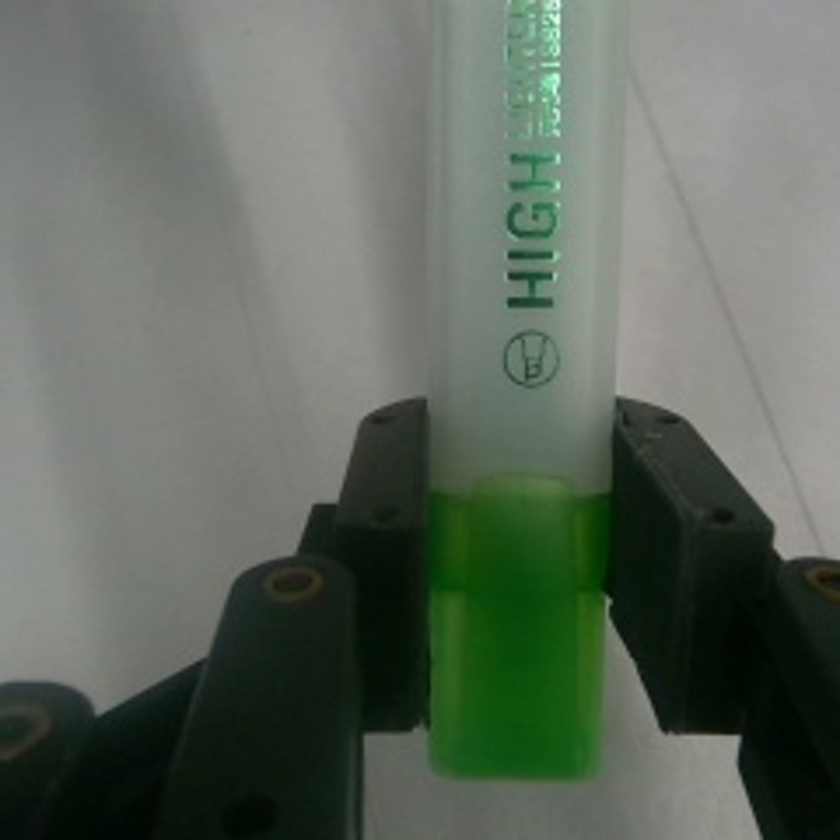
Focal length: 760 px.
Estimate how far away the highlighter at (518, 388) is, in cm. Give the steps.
Real size ≈ 2.0 cm
Edge pixels: (432, 387), (611, 391)
Apparent size = sqrt((611 - 432)^2 + (391 - 387)^2) = 179 px
Depth = focal length * real size / apparent size = 760 * 2.0 / 179 = 8.5 cm
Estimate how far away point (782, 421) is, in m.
0.14
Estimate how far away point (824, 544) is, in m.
0.14
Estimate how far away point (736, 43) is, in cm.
16.0
